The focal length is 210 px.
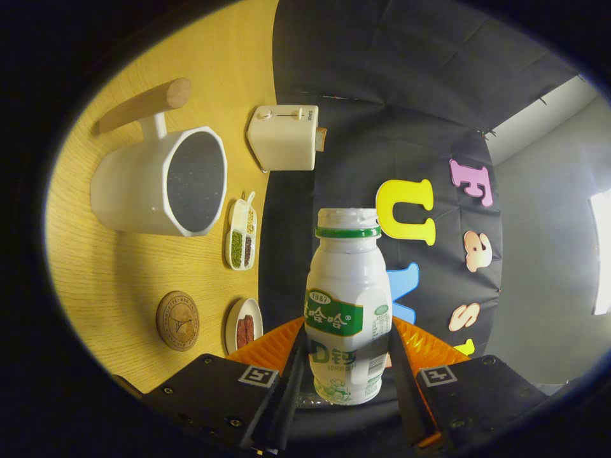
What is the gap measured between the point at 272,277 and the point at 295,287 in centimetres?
11.4

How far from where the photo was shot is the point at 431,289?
859mm

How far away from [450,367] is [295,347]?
82mm

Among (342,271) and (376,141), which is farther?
(376,141)

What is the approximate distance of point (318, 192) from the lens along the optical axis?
100.1 cm

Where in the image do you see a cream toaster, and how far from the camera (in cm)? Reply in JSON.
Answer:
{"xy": [284, 136], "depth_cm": 59.5}

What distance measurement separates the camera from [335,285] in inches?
4.04

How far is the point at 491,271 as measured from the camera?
87.7 cm

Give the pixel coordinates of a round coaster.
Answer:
[177, 321]

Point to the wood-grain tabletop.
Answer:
(124,267)

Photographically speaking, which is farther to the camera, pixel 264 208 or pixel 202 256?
pixel 264 208

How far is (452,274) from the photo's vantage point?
0.876 meters

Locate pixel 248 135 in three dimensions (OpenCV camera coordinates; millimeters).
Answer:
(-197, -338, 590)

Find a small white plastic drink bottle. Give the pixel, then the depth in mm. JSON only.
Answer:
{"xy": [347, 305], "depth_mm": 98}

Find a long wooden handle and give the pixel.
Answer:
(146, 103)

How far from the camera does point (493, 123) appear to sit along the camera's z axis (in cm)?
94.2

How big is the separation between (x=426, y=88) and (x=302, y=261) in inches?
54.00

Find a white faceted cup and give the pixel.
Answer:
(149, 185)

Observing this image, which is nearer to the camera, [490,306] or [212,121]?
[212,121]

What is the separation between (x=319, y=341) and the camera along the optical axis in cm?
10.7

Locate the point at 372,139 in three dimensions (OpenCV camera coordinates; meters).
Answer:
(0.363, -0.615, 1.086)

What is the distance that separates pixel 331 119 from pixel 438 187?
799 mm

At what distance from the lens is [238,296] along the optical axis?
0.572 metres
